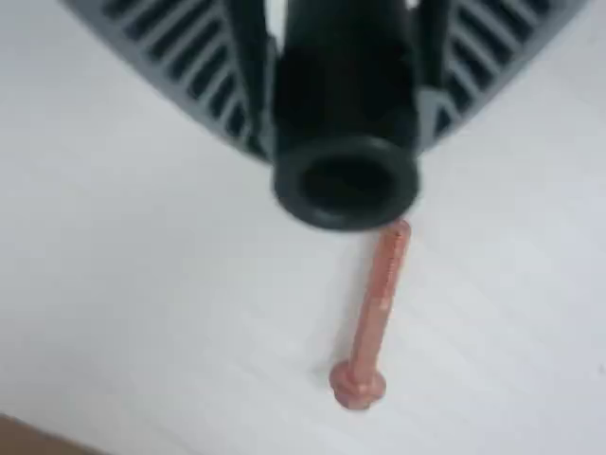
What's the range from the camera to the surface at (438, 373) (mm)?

214 millimetres

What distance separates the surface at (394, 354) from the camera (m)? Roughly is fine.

0.22 metres

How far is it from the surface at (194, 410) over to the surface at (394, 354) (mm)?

105 millimetres

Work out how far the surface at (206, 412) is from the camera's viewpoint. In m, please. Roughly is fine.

0.22 metres

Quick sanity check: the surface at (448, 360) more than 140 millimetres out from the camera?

yes

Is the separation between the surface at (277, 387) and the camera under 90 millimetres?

no

